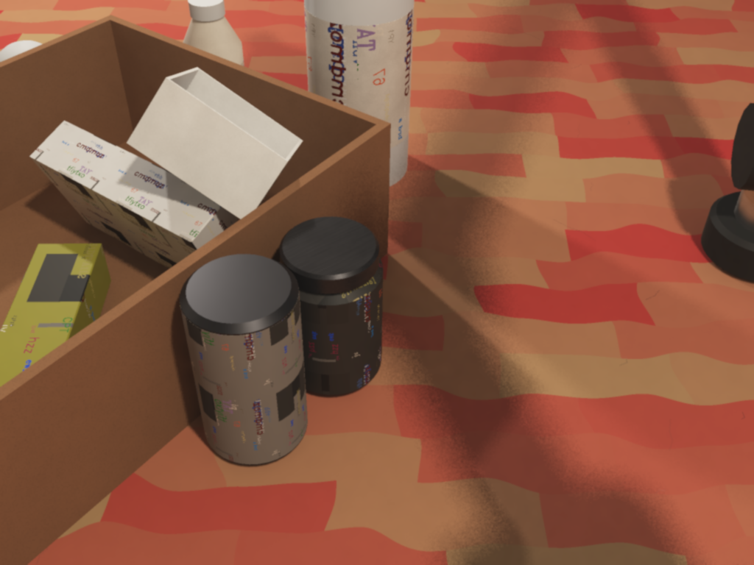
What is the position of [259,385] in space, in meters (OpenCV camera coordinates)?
(-0.066, 0.058, 0.478)

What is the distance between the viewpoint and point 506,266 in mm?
675

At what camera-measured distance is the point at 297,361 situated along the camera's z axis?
0.49 metres

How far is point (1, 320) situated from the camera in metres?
0.62

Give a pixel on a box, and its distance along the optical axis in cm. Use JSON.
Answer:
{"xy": [129, 196], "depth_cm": 59.3}

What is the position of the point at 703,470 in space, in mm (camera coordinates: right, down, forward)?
(204, 117, 530)

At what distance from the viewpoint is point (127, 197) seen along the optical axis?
59.3cm

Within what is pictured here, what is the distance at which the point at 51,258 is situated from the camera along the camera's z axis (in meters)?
0.61

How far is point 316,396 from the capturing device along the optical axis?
57.1 centimetres

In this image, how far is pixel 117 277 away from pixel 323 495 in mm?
258

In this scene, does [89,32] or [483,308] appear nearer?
[483,308]

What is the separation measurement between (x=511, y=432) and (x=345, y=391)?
0.11 metres

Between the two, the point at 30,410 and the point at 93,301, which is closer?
the point at 30,410

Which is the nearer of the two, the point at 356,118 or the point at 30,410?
the point at 30,410

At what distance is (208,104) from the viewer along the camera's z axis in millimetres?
616

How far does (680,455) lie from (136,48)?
54.2cm

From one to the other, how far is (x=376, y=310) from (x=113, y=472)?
0.19 m

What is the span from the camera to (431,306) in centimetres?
64.0

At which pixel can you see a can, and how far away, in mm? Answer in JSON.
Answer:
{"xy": [247, 357], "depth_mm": 461}
